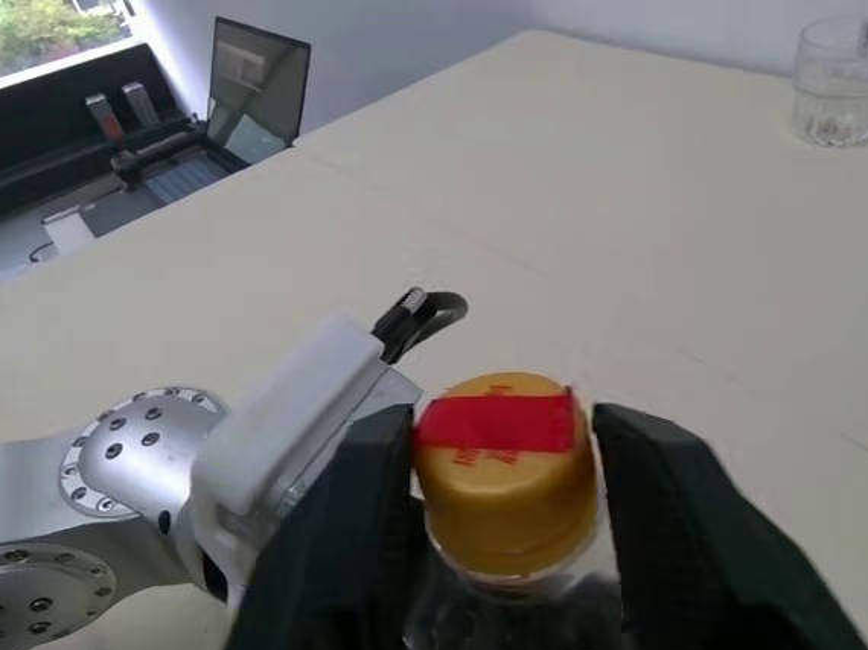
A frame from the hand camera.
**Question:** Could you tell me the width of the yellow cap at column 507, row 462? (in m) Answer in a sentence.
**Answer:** In reality, the yellow cap at column 507, row 462 is 0.026 meters wide.

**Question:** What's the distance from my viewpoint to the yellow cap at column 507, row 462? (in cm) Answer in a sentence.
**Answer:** The yellow cap at column 507, row 462 sits 8.8 centimeters from the camera.

